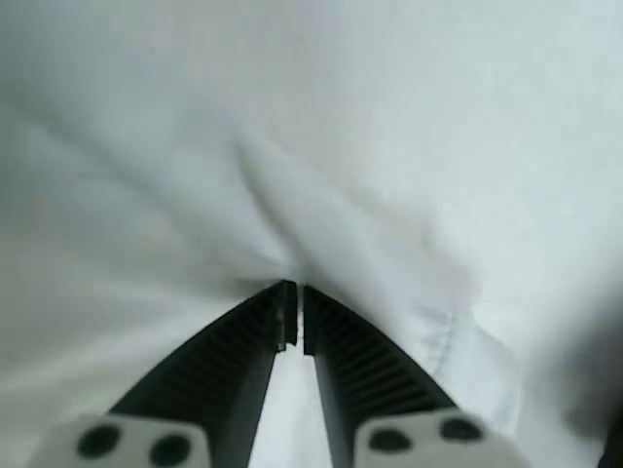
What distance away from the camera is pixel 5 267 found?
0.410 feet

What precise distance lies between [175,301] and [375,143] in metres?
0.07

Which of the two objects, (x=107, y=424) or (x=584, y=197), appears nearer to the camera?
(x=107, y=424)

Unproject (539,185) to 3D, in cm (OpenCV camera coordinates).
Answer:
(5.7, -1.3, 11.6)

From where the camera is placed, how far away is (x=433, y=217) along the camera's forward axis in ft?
0.39

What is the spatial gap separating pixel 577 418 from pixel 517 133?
9.8 cm

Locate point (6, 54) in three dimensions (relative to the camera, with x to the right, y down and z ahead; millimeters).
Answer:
(-75, -43, 104)

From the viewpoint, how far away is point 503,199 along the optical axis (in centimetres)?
11.7

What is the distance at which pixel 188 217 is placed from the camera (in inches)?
4.73

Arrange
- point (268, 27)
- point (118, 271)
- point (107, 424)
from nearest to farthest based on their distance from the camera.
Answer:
point (107, 424)
point (268, 27)
point (118, 271)

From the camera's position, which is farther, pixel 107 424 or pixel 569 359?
pixel 569 359

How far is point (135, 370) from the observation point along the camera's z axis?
0.14 metres

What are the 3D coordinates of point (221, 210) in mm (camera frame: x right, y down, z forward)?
(-27, -7, 119)

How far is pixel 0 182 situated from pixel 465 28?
124mm

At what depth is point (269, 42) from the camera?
0.339ft

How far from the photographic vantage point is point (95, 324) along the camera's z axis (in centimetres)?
13.0

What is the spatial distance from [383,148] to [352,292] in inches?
1.62

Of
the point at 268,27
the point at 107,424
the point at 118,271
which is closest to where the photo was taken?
the point at 107,424

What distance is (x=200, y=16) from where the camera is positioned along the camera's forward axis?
4.00 inches

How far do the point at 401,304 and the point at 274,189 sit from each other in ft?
0.16

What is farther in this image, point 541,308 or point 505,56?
point 541,308

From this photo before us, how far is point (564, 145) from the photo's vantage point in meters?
0.11
